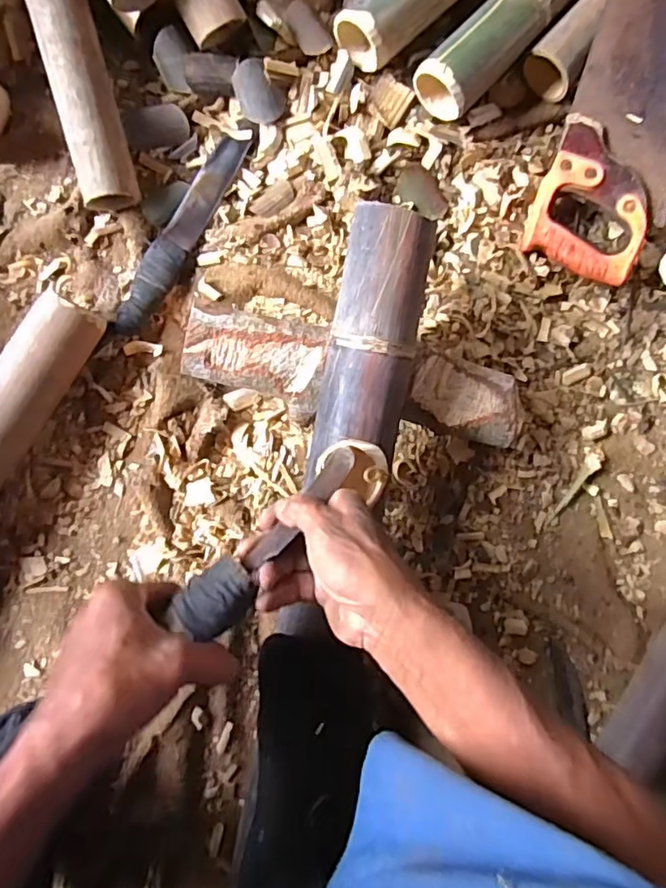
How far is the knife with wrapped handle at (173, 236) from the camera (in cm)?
58.4
